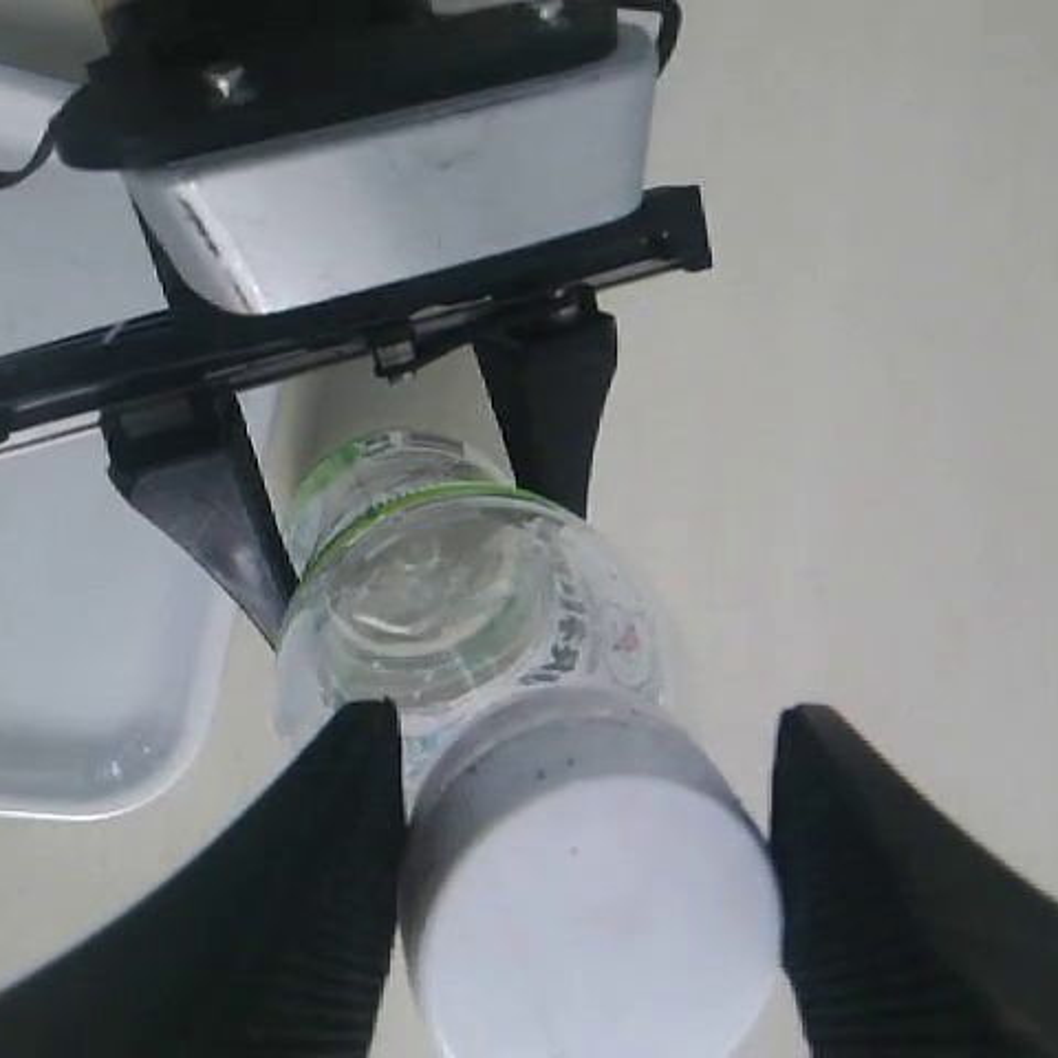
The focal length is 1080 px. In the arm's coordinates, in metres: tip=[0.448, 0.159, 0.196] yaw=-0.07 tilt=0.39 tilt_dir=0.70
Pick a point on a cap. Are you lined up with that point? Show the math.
Cap: at (594, 895)
Spot straight below the gripper: (364, 528)
Error right in the picture ≈ -0.007 m (measured in the arm's xy plane; from this camera angle, the point appears right of the landing spot)
Error up in the picture ≈ -0.001 m
Picture right, in the arm's axes = (cos(yaw), sin(yaw)) = (cos(-0.07), sin(-0.07)) = (0.998, -0.070)
Picture up, in the arm's axes = (-sin(yaw), cos(yaw)) = (0.070, 0.998)
Move = error right · picture right + error up · picture up = -0.007 · (0.998, -0.070) + (-0.001) · (0.070, 0.998) = (-0.007, -0.001) m
Goal = tip + move = (0.448, 0.159) + (-0.007, -0.001) = (0.441, 0.158) m
Distance to move = √((-0.007)² + (-0.001)²) = 0.007 m
Lined up (within 0.02 m)? 0.007 < 0.02, so yes
